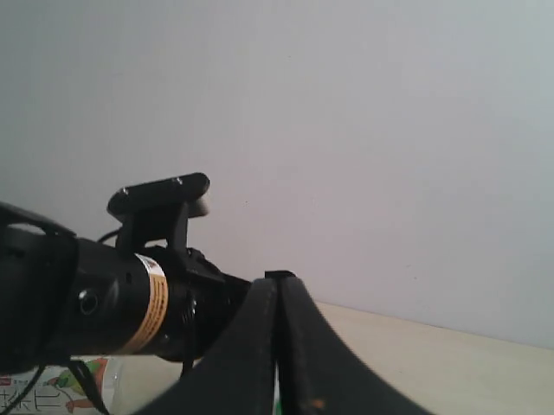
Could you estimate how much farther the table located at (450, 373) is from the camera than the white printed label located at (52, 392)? 15.9 cm
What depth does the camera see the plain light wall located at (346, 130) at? 66.7 cm
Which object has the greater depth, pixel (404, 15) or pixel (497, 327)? Pixel (497, 327)
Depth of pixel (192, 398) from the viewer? 6.4 cm
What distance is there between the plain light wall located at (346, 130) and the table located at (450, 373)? 38.2 cm
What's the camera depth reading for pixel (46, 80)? 77.0 cm
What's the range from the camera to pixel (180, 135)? 73.6 cm
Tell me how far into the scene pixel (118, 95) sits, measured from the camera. 74.4 cm
